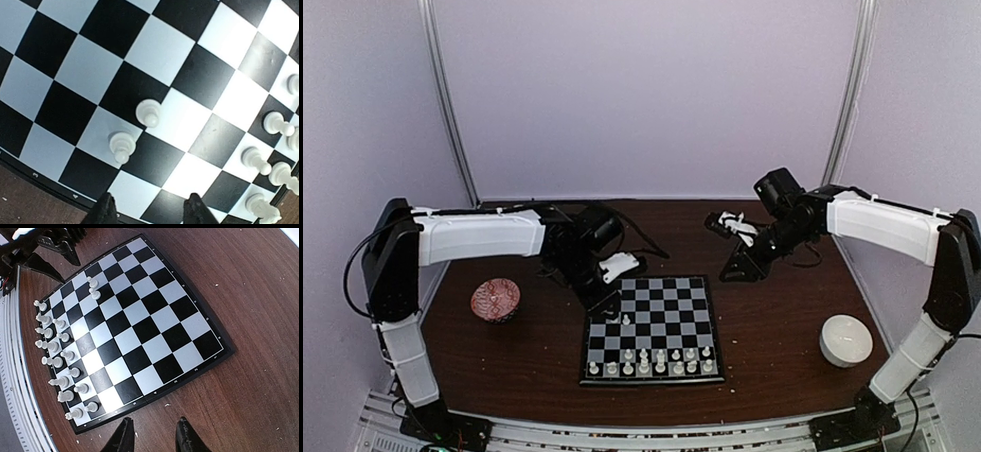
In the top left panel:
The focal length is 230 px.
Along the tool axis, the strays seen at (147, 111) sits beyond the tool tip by 5.3 cm.
